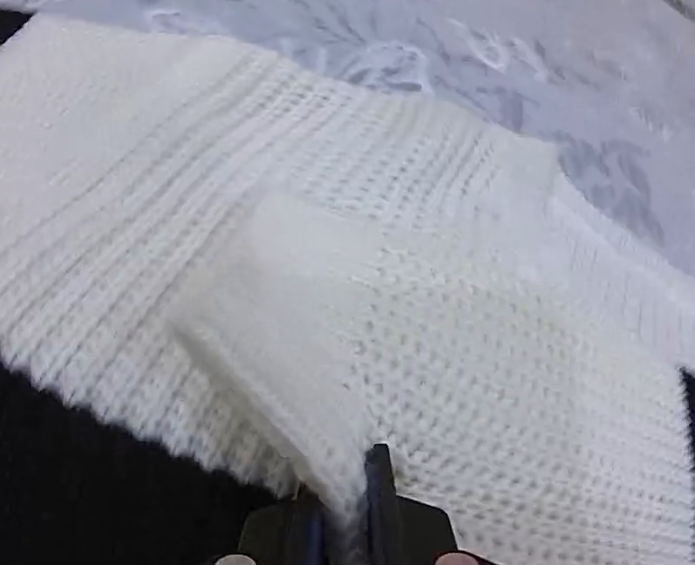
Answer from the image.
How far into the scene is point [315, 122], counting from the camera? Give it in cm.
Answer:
18.5 centimeters
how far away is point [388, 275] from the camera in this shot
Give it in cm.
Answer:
15.6 centimeters
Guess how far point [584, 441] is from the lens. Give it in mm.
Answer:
145 millimeters
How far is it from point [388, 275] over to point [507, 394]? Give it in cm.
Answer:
4.8 centimeters
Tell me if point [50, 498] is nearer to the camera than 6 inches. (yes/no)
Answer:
Yes
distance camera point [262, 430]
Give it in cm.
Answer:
11.8 centimeters
